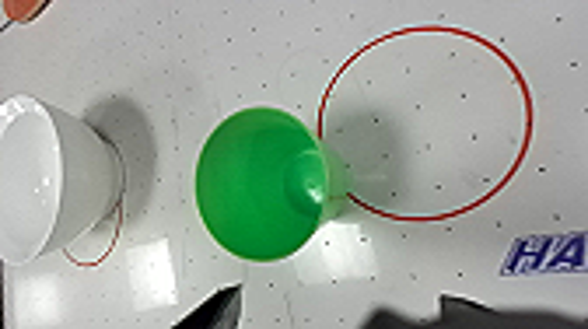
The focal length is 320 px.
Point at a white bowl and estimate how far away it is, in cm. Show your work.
Position in the image: (61, 162)
Edge pixels: (61, 113), (61, 246)
Size in pixels = 246 − 113 = 133 px
Physical size ≈ 10.9 cm
Distance from the camera = focal length × physical size ÷ size in pixels = 320 × 10.9 ÷ 133 = 26.2 cm
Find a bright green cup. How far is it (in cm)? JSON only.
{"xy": [271, 176], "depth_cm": 22.2}
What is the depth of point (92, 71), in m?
0.352
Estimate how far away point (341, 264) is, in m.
0.216
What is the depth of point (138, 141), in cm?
31.4
